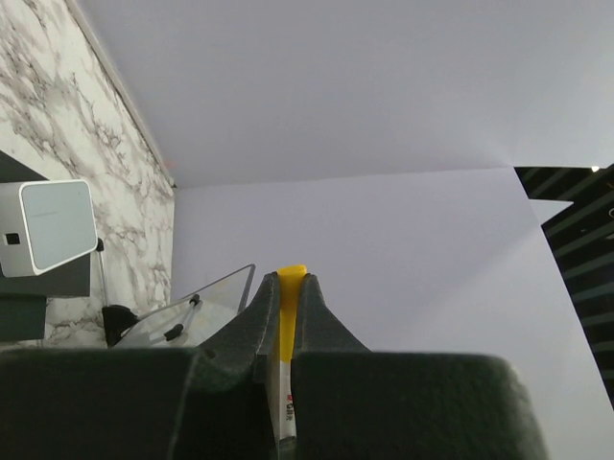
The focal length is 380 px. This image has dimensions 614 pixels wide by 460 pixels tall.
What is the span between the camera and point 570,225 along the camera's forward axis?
2355 mm

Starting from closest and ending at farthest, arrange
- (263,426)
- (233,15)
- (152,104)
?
1. (263,426)
2. (233,15)
3. (152,104)

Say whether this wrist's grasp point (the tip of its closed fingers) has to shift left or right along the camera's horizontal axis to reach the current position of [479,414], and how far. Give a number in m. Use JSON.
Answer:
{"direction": "right", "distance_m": 0.021}

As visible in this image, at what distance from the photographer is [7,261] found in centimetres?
27.0

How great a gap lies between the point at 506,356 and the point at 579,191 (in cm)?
197.5

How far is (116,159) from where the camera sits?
23.85 inches

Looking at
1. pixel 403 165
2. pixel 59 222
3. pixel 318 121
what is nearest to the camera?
pixel 59 222

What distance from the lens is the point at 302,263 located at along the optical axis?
92.2 cm

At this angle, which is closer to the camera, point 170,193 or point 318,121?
point 318,121

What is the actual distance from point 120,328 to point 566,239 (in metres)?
2.665

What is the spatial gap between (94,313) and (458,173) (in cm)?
90.7

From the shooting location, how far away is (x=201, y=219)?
0.961 meters

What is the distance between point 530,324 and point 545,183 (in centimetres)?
204.1

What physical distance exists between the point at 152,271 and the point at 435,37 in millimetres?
670

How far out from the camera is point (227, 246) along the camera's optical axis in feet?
3.063

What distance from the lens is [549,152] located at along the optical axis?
0.979m

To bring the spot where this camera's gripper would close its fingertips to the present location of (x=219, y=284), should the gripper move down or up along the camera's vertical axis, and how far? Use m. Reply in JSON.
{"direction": "down", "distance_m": 0.052}

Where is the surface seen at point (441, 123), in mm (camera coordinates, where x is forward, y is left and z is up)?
(838, -295, 250)

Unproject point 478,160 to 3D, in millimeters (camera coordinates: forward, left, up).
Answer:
(992, -446, 197)

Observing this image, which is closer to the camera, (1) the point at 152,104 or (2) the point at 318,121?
(1) the point at 152,104

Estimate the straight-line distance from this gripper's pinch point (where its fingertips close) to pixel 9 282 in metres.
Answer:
0.256

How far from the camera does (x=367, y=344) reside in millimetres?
839

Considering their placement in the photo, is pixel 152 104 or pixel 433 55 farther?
pixel 152 104

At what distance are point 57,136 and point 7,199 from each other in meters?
0.219

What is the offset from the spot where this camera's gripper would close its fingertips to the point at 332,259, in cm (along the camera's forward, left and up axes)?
(77.7, -6.1, -4.2)

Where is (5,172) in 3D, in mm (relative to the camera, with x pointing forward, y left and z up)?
(282, 231, 48)

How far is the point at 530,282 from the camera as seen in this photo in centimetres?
89.7
